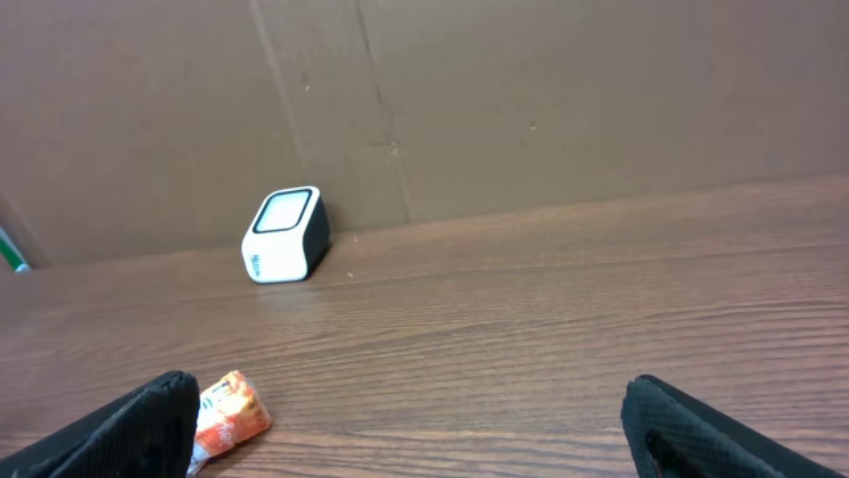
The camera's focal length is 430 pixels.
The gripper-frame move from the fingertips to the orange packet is 13.8cm to the left, 18.0cm down and 15.7cm forward.
